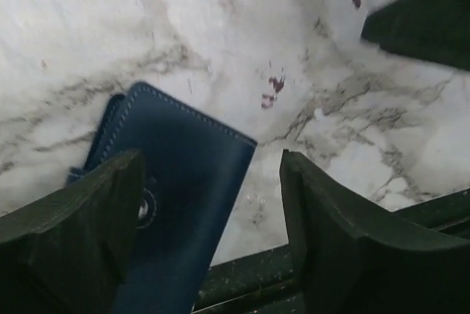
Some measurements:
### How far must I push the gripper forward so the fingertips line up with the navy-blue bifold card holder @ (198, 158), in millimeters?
20 mm along the approach axis.

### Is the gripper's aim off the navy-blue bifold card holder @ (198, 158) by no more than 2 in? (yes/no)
Yes

